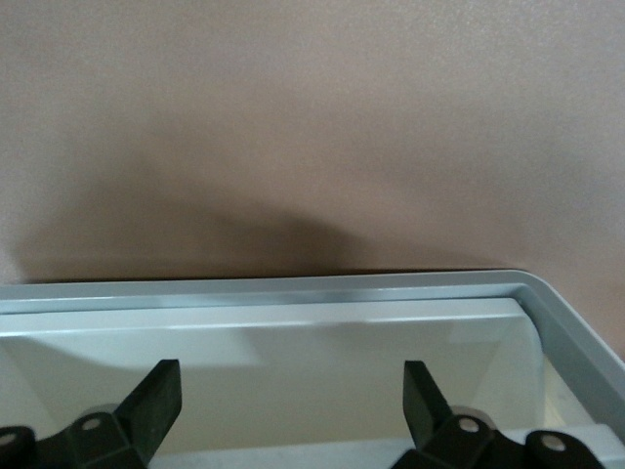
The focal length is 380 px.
Measure the spot at (278,453) to the spot at (263,88), straight line. (Unit: cm) No need to be exact. Leave out the unit. Answer: 13
Measure the spot at (231,86) to the spot at (567,231), straight line. (Unit: cm) No need to be exact. Leave out the unit. Answer: 17
Measure the spot at (411,42) to the spot at (392,98), straight line. (Unit: cm) No need to be exact. Leave out the unit. Answer: 2
The spot at (362,447) and the spot at (567,231): which of them is farther from the lens? Answer: spot at (567,231)
How far back from the lens is the spot at (392,98) (cm)? No need to be exact. Leave out the unit. Answer: 15
Which is at less depth: the spot at (263,88) or the spot at (278,453)? Answer: spot at (278,453)
